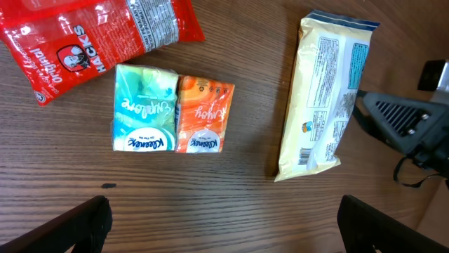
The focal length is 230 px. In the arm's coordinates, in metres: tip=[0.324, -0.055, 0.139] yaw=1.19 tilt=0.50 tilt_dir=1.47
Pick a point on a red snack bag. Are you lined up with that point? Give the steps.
Red snack bag: pixel (67, 38)
Going straight down, the gripper lands at: (158, 126)
Gap right in the image ≈ -0.055 m
Gap up in the image ≈ 0.070 m
Image right, in the arm's axes = (cos(yaw), sin(yaw)) = (cos(1.19), sin(1.19)) = (0.372, 0.928)
Image up, in the arm's axes = (-sin(yaw), cos(yaw)) = (-0.928, 0.372)
Move = gap right · image right + gap up · image up = -0.055 · (0.372, 0.928) + 0.070 · (-0.928, 0.372) = (-0.085, -0.025) m
New position = tip + move = (0.324, -0.055) + (-0.085, -0.025) = (0.239, -0.080) m
Length of the move = √((-0.085)² + (-0.025)²) = 0.089 m
Lined up (within 0.02 m)? 0.089 ≥ 0.02, so no
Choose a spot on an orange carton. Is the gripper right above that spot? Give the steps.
Orange carton: pixel (203, 106)
Going straight down, the gripper lands at: (158, 126)
Gap right in the image ≈ 0.044 m
Gap up in the image ≈ 0.011 m
Image right, in the arm's axes = (cos(yaw), sin(yaw)) = (cos(1.19), sin(1.19)) = (0.372, 0.928)
Image up, in the arm's axes = (-sin(yaw), cos(yaw)) = (-0.928, 0.372)
Move = gap right · image right + gap up · image up = 0.044 · (0.372, 0.928) + 0.011 · (-0.928, 0.372) = (0.006, 0.045) m
New position = tip + move = (0.324, -0.055) + (0.006, 0.045) = (0.330, -0.010) m
Length of the move = √(0.006² + 0.045²) = 0.045 m
Lined up (within 0.02 m)? 0.045 ≥ 0.02, so no
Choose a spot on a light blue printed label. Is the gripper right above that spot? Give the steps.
Light blue printed label: pixel (360, 49)
Going straight down, the gripper lands at: (158, 126)
Gap right in the image ≈ 0.269 m
Gap up in the image ≈ 0.067 m
Image right, in the arm's axes = (cos(yaw), sin(yaw)) = (cos(1.19), sin(1.19)) = (0.372, 0.928)
Image up, in the arm's axes = (-sin(yaw), cos(yaw)) = (-0.928, 0.372)
Move = gap right · image right + gap up · image up = 0.269 · (0.372, 0.928) + 0.067 · (-0.928, 0.372) = (0.038, 0.275) m
New position = tip + move = (0.324, -0.055) + (0.038, 0.275) = (0.362, 0.220) m
Length of the move = √(0.038² + 0.275²) = 0.278 m
Lined up (within 0.02 m)? 0.278 ≥ 0.02, so no
